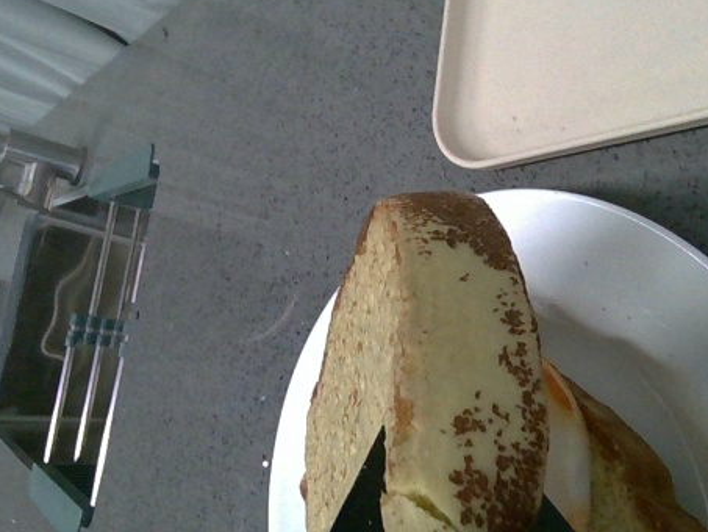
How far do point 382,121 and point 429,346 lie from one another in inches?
10.75

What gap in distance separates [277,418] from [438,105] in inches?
7.51

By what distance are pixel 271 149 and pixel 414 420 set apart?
375 millimetres

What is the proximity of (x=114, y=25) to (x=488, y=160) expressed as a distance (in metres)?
0.620

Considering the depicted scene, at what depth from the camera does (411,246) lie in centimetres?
8.2

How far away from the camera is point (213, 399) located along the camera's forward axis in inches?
16.41

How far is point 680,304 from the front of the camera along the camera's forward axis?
15.8 cm

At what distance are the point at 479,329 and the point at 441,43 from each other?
0.238 m

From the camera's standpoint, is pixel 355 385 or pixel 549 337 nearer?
pixel 355 385

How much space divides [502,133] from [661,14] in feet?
0.233

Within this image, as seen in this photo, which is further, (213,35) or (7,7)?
(7,7)

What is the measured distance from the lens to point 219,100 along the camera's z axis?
51.4 cm

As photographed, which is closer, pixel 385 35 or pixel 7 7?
pixel 385 35

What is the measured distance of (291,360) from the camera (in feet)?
1.150

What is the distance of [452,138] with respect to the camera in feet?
0.888

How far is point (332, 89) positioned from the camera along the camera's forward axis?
0.377 meters

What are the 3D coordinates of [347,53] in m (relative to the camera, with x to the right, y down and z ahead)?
(-0.004, -0.126, 0.371)

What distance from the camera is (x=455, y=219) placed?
8.6 centimetres

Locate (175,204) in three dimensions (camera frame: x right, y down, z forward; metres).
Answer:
(-0.157, -0.054, 0.552)

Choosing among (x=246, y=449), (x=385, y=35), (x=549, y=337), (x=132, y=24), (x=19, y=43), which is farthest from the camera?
(x=19, y=43)

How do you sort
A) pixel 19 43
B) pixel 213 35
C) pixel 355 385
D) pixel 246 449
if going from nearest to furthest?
pixel 355 385
pixel 246 449
pixel 213 35
pixel 19 43

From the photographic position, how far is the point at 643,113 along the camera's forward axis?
0.207 metres

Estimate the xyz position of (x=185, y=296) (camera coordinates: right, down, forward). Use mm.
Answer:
(-132, 24, 490)
